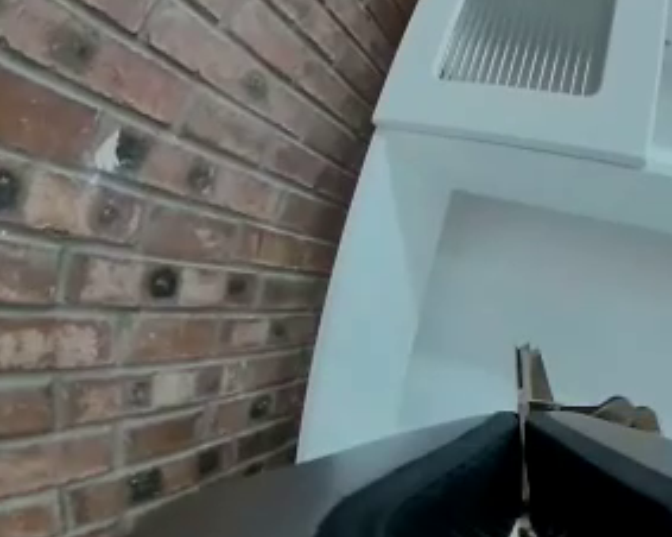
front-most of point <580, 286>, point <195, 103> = point <195, 103>
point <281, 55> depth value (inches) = 16.4
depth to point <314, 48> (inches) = 17.5
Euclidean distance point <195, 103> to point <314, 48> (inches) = 7.0
